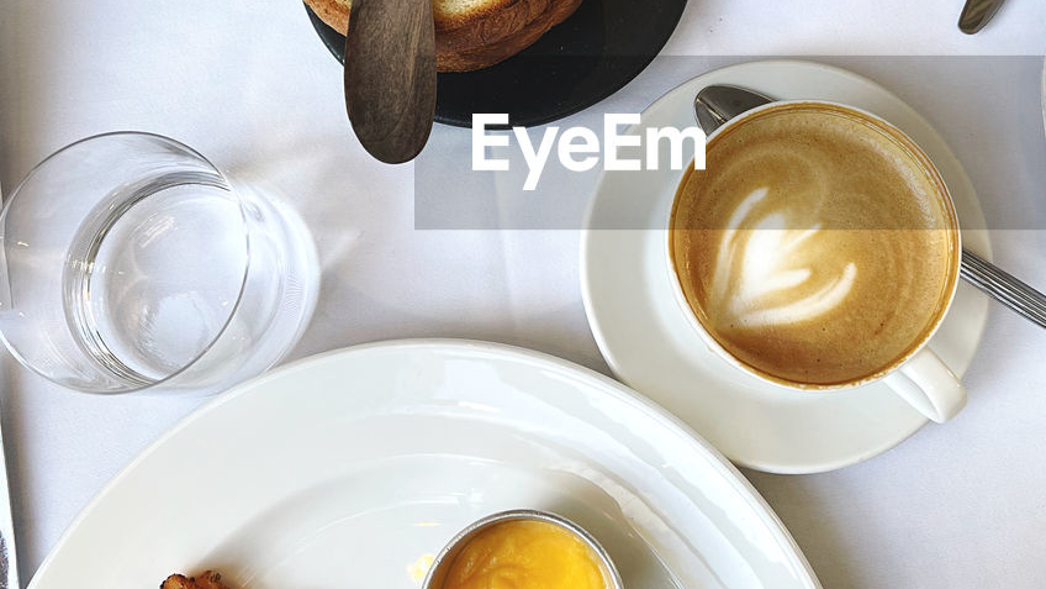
Operator: Do you know how wide the second cappuccino cup located at [818, 254] is?
Robot: Around 9.8cm
Operator: How far is the white saucer located at [687, 357] from where the picture was taken?
Robot: Around 54.4cm
Operator: In this image, is the white saucer located at [687, 357] narrower than 20cm? Write 1 for yes and 0 for no.
Robot: 1
Operator: Please determine how far apart the second cappuccino cup located at [818, 254] and the white saucer located at [687, 357] are.
Robot: Around 5.9cm
Operator: How far does the silver teaspoon located at [970, 266] sit from the black round plate located at [612, 0]?
Robot: Around 15.7cm
Operator: Compute the depth of the silver teaspoon located at [970, 266] in camera coordinates.
Robot: Around 52.9cm
